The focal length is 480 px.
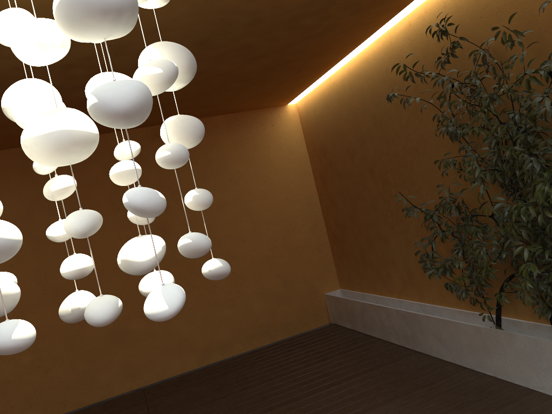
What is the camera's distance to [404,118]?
4.41m

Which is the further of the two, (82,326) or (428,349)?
(82,326)

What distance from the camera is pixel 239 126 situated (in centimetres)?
623

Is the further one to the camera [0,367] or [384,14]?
[0,367]

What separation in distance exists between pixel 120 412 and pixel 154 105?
316cm

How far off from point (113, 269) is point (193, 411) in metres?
2.00

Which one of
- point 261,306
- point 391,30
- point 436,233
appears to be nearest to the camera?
point 436,233

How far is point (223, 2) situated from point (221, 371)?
156 inches

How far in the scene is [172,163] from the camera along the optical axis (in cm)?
107

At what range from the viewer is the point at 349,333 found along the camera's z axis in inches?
225

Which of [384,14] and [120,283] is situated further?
[120,283]

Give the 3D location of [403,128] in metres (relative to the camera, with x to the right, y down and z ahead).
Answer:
(1.19, -0.74, 4.45)

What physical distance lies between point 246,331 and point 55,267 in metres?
2.39

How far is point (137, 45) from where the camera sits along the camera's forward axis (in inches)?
133

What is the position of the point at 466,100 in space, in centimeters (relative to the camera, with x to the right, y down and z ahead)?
(133, -74, 334)

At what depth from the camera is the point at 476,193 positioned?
3.77 meters

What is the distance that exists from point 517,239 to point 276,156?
12.5ft

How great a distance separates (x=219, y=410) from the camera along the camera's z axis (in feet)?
14.1

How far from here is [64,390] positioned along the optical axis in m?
5.31

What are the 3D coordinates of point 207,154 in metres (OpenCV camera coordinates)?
(-0.86, -0.66, 6.06)

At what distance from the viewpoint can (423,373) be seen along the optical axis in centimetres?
405

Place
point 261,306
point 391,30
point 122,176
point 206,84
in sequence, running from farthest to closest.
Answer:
1. point 261,306
2. point 206,84
3. point 391,30
4. point 122,176

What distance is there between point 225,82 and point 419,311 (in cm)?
301
